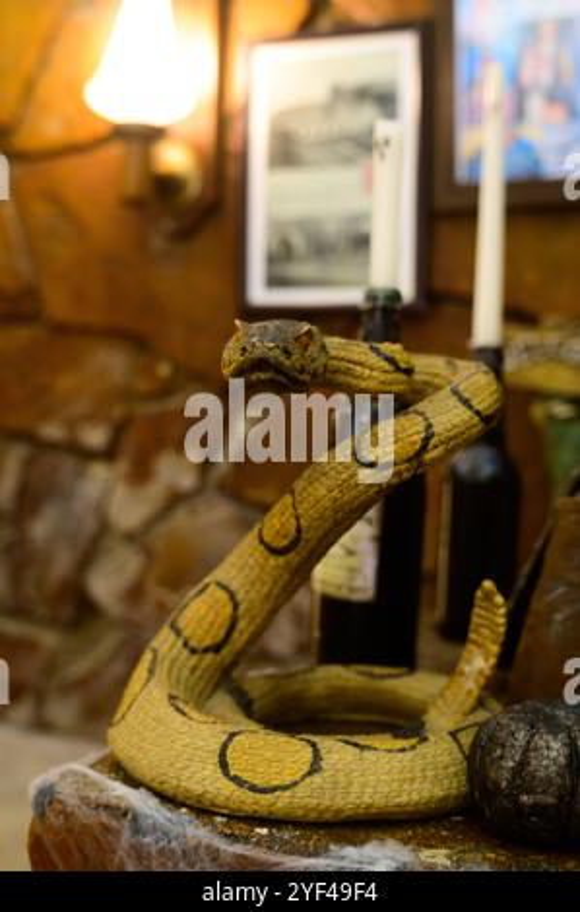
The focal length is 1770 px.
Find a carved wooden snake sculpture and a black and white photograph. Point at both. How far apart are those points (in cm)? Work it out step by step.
Carved wooden snake sculpture: at (260, 573), depth ≈ 122.4 cm
Black and white photograph: at (326, 163), depth ≈ 220.3 cm
Gap in the image plane ≈ 44.9 cm
Depth gap = 220.3 − 122.4 = 97.9 cm
Total distance = √(gap in the image plane² + depth gap²) = √(44.9² + 97.9²) = 107.7 cm
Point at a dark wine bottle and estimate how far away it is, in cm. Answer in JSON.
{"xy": [375, 555], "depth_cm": 135.8}
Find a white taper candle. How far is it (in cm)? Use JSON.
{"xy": [491, 220], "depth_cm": 150.3}
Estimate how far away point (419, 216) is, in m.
2.115
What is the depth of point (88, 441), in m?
2.458
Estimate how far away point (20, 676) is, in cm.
252.7
